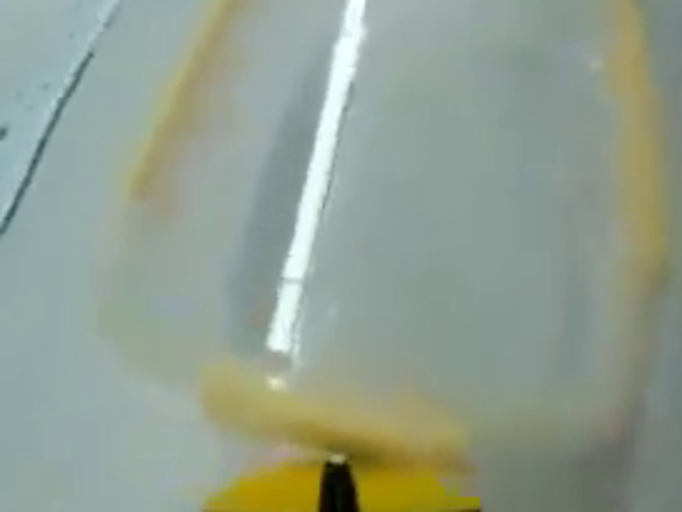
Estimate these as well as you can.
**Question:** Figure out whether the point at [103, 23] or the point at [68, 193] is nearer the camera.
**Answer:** point at [68, 193]

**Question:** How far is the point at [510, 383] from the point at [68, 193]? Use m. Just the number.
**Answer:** 0.22

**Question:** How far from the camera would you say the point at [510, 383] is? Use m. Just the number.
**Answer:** 0.18

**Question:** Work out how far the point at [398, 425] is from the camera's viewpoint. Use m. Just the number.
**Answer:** 0.18

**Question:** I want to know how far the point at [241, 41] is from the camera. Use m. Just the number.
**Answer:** 0.26

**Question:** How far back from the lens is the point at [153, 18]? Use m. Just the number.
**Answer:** 0.29

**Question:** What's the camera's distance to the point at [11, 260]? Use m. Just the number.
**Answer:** 0.23

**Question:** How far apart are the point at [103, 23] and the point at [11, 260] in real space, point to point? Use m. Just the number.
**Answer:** 0.17

